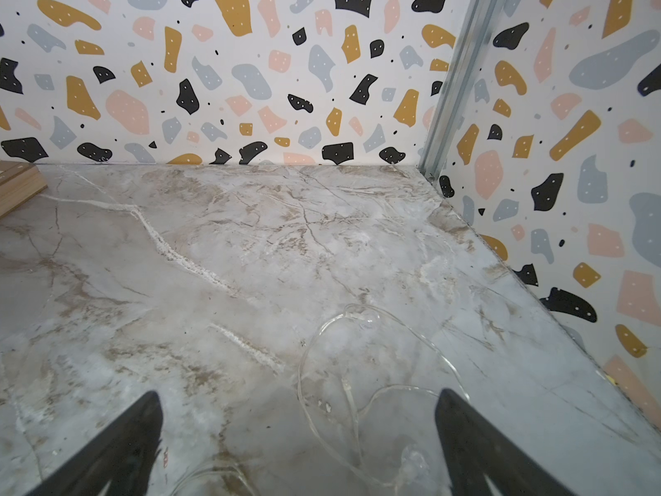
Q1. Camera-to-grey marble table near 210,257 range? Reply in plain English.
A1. The z-distance from the camera to the grey marble table near 210,257 is 26.8 cm.

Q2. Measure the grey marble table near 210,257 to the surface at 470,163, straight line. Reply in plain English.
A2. The distance from the grey marble table near 210,257 to the surface at 470,163 is 40.8 cm.

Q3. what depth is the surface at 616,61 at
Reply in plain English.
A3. The depth of the surface at 616,61 is 28.6 cm.

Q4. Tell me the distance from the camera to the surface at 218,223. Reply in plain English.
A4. The distance from the camera to the surface at 218,223 is 31.0 cm.

